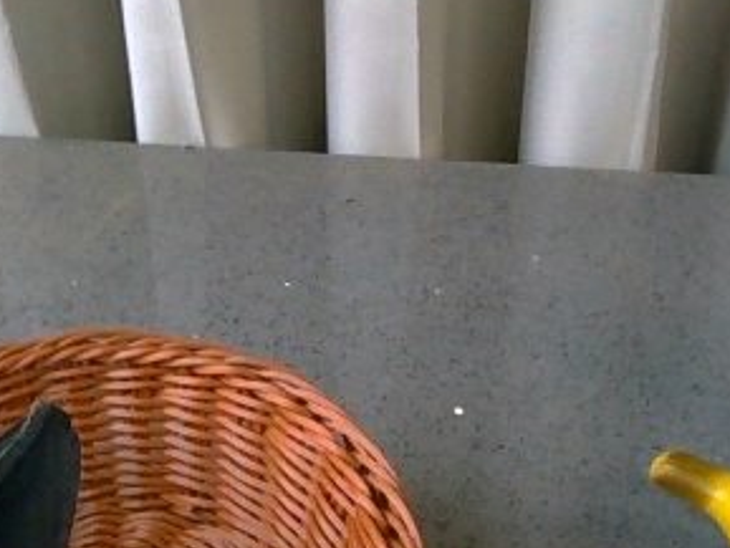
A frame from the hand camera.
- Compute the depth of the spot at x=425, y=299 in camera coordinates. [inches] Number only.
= 21.5
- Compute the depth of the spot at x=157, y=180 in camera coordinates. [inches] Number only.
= 25.8
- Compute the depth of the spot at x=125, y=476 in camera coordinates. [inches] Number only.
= 16.0
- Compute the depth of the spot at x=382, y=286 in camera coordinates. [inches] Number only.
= 21.9
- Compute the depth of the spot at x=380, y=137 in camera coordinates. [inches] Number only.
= 26.5
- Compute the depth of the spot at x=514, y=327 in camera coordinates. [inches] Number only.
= 20.7
